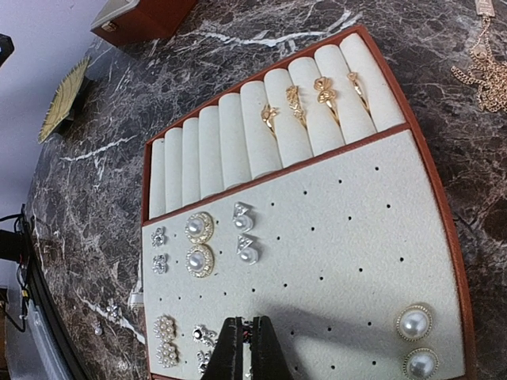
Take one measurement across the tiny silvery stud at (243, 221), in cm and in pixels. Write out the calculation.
Physical span ≈ 1.3 cm
Endpoints: (243, 203), (243, 232)
Span in the image = 232 - 203 = 29 px
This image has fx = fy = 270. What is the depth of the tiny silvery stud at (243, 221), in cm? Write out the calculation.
Depth = focal length × physical span / span in the image = 270 × 1.3 / 29 = 12.1 cm
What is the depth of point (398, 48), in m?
0.12
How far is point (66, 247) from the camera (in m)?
0.29
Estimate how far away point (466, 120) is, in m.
0.09
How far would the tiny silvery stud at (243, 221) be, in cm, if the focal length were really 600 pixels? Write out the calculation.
Depth = focal length × physical span / span in the image = 600 × 1.3 / 29 = 26.9 cm
